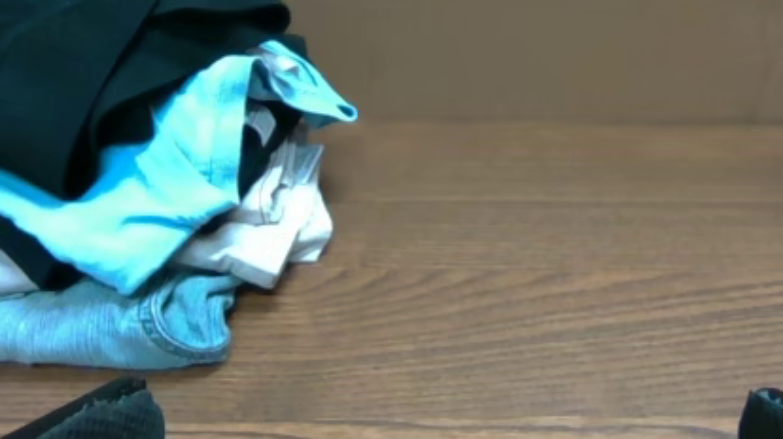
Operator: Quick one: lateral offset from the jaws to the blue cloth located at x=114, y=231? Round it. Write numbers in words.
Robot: left by sixteen centimetres
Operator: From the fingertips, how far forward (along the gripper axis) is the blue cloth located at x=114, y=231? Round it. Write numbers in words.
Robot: nineteen centimetres
